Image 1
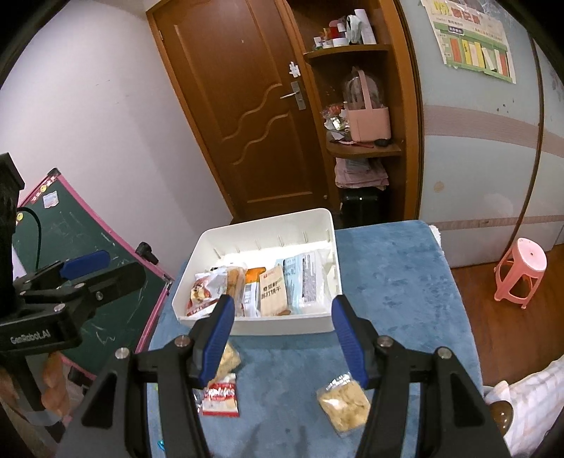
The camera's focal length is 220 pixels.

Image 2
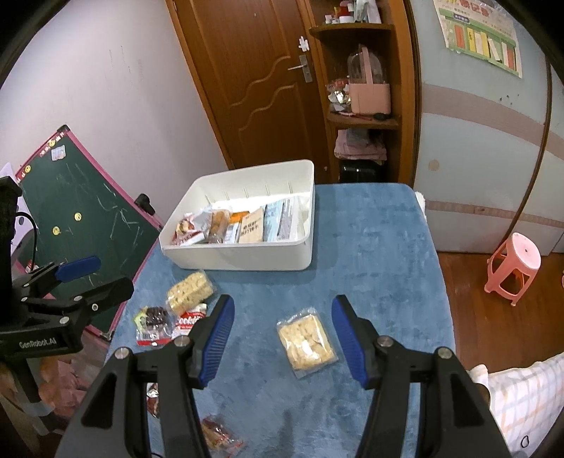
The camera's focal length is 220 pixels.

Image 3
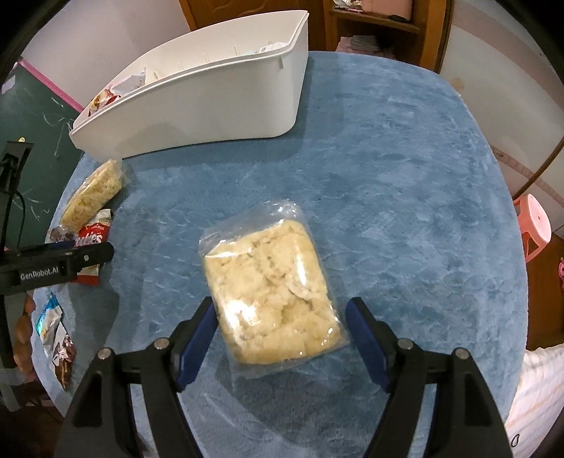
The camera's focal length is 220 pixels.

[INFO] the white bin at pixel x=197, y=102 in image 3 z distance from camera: 13 centimeters
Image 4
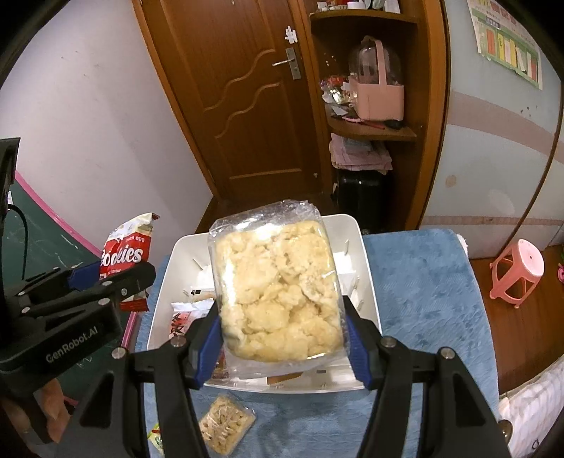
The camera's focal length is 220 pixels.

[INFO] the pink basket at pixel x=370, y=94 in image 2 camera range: 67 centimeters
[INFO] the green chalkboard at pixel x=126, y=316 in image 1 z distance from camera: 57 centimeters
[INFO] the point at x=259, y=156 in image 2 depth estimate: 159 centimeters
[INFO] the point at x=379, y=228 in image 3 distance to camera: 13 centimeters
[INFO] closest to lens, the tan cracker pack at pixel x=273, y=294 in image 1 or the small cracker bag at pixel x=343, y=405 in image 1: the small cracker bag
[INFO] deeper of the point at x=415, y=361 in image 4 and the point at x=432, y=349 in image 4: the point at x=432, y=349 in image 4
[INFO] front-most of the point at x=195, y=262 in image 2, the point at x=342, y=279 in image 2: the point at x=342, y=279 in image 2
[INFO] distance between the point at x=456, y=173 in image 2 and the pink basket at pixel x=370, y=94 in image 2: 49 centimeters
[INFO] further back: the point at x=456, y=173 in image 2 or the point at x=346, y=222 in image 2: the point at x=456, y=173 in image 2
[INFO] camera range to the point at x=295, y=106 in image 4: 104 centimeters
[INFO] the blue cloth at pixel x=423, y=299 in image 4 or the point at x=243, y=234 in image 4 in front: the point at x=243, y=234 in image 4
